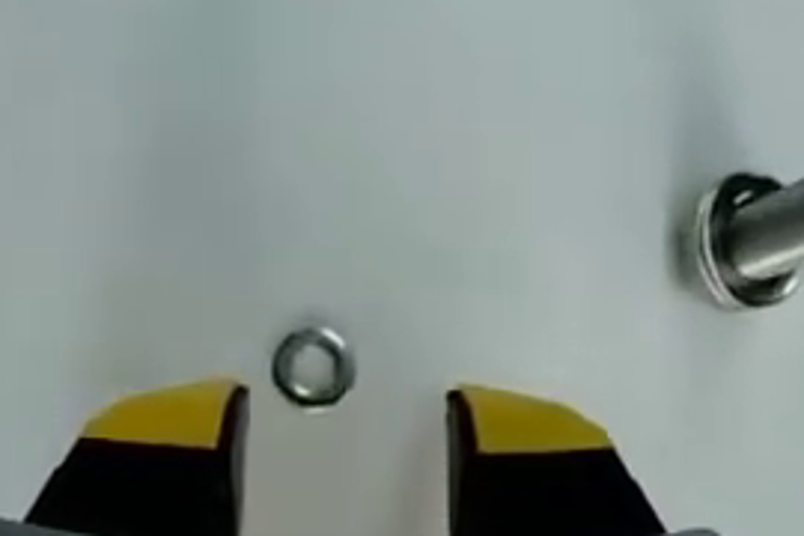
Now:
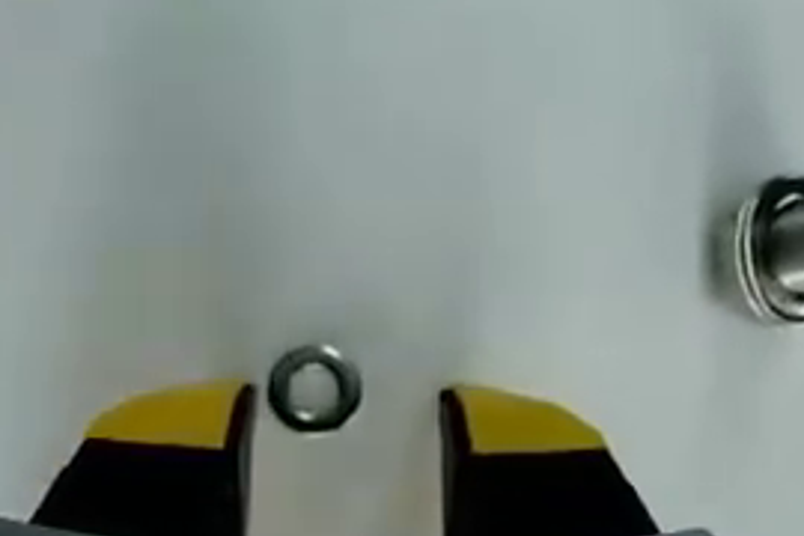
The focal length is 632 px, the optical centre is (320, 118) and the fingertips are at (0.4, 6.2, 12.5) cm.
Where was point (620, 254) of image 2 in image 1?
[589, 249]
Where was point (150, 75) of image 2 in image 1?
[159, 91]
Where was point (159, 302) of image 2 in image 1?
[168, 297]
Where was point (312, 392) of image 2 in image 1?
[311, 369]
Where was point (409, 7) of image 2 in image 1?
[393, 24]
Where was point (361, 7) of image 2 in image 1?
[349, 24]
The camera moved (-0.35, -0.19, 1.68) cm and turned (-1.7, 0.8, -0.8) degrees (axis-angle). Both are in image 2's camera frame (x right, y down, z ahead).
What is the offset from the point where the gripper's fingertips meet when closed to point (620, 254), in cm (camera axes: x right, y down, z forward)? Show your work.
Same point in image 1: (589, 249)
Lens distortion: too large to triangulate
Depth by eye ~ 13.2 cm
Right of the camera ~ 6.9 cm
Down from the camera ~ 3.2 cm
From the fingertips = (right, down, depth) - fingertips = (6.9, 3.2, 13.2) - (0.4, 6.2, 12.5) = (6.5, -3.0, 0.7) cm
If I closed now, would that point be between the fingertips? no
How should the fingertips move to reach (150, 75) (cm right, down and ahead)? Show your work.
Same point in image 1: (159, 91)
Lens distortion: small
Corrected for the turn = (159, 91) rotated by (1.7, -0.8, 0.8) degrees = (150, 70)
Parallax in y = 70 - 75 = -5 px, too small to triangulate
Depth by eye ~ 14.9 cm
Right of the camera = (x - centre x) * depth / focal length = (150 - 320) * 14.9 / 632 = -4.0 cm
Down from the camera = (y - centre y) * depth / focal length = (75 - 118) * 14.9 / 632 = -1.0 cm
From the fingertips = (right, down, depth) - fingertips = (-4.0, -1.0, 14.9) - (0.4, 6.2, 12.5) = (-4.4, -7.2, 2.4) cm
If I closed now, would that point be between the fingertips? no
